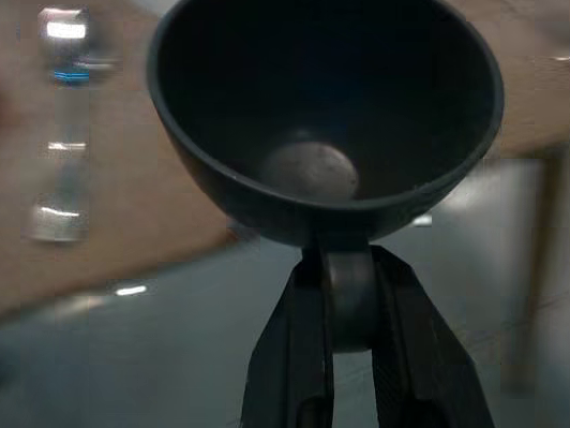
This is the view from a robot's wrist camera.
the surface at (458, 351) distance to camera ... 7.3 cm.
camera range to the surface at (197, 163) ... 9.0 cm.
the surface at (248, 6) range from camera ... 12.7 cm.
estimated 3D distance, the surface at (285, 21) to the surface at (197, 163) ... 7.1 cm.
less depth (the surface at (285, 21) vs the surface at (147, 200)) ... The surface at (285, 21).
